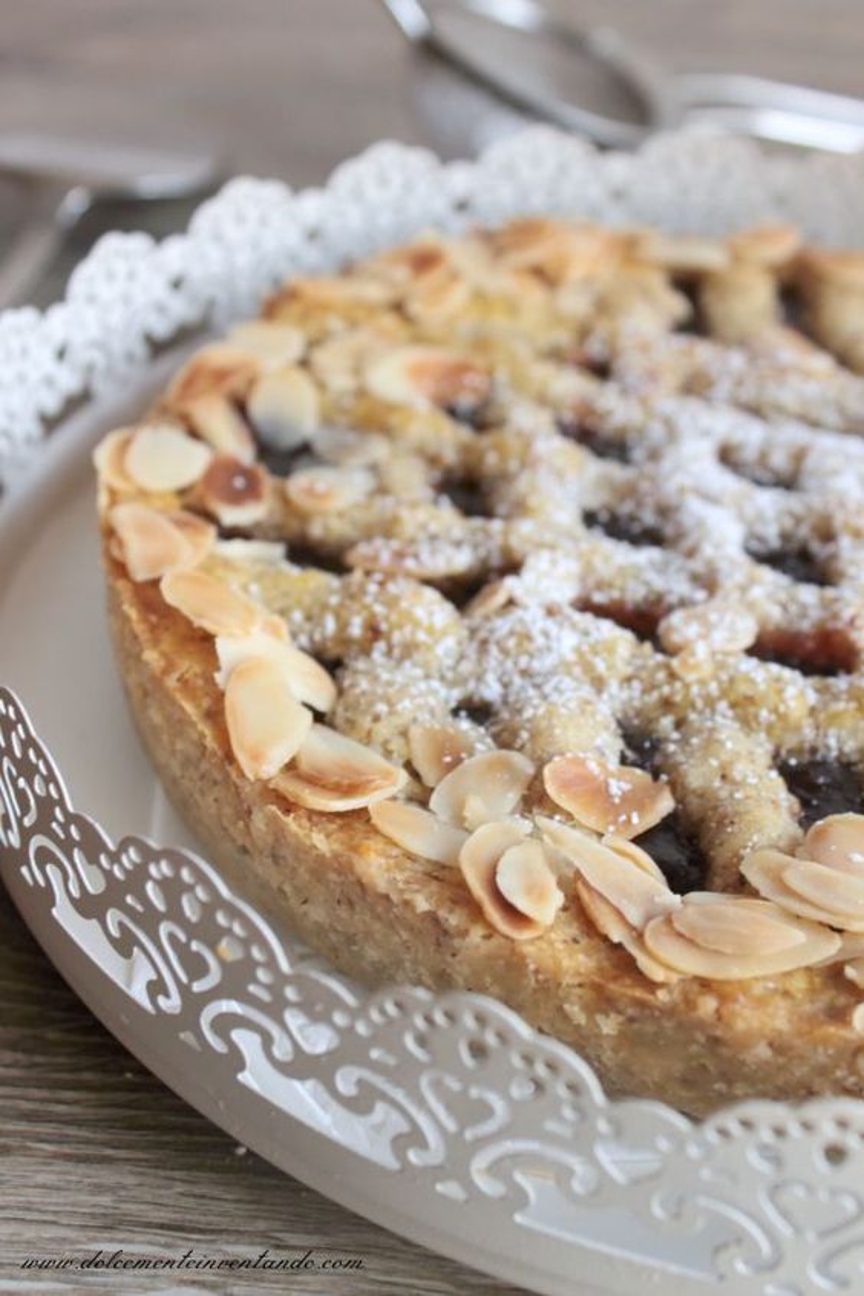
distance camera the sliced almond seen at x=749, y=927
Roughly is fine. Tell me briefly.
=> Looking through the camera, the sliced almond seen at x=749, y=927 is about 0.27 m away.
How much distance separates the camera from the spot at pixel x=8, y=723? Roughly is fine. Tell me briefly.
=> Measured from the camera, the spot at pixel x=8, y=723 is 0.28 m away.
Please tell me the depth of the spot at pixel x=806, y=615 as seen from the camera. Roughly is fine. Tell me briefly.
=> Looking through the camera, the spot at pixel x=806, y=615 is about 0.33 m away.
